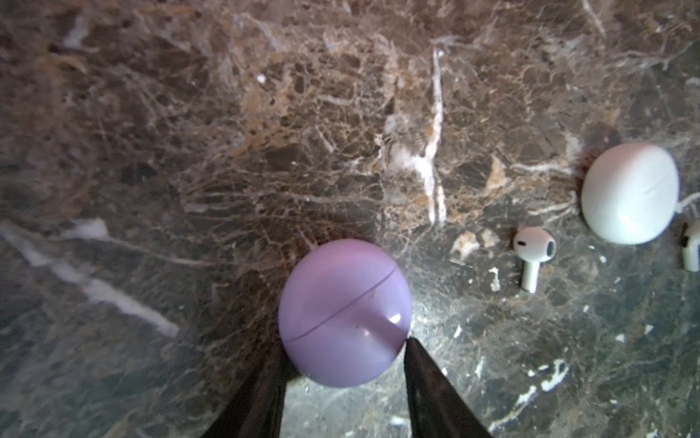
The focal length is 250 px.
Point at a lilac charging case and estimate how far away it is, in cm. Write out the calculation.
Pixel: (346, 315)
Endpoints: (286, 280), (402, 345)
Span in the image = sqrt((402 - 286)^2 + (345 - 280)^2) = 133 px
Physical span ≈ 4.6 cm
Distance from the camera = focal length * physical span / span in the image = 250 * 4.6 / 133 = 8.6 cm
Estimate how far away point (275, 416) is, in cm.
9.0
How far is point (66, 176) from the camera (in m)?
0.08
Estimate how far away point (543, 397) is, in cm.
14.1
